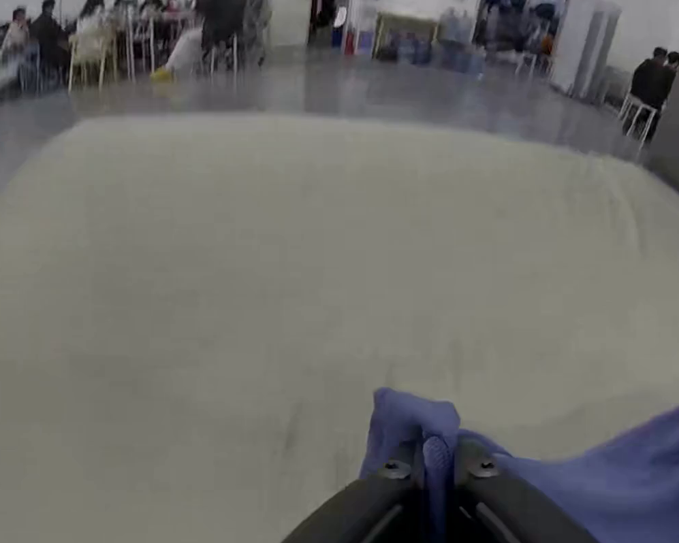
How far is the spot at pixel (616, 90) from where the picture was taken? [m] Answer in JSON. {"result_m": 5.19}
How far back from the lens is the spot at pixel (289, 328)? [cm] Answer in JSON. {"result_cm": 45}
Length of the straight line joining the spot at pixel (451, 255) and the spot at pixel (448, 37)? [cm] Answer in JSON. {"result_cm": 605}
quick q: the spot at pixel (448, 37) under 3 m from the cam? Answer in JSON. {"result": false}
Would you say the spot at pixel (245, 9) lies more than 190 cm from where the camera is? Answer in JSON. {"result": true}
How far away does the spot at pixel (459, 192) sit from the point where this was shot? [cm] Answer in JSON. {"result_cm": 74}
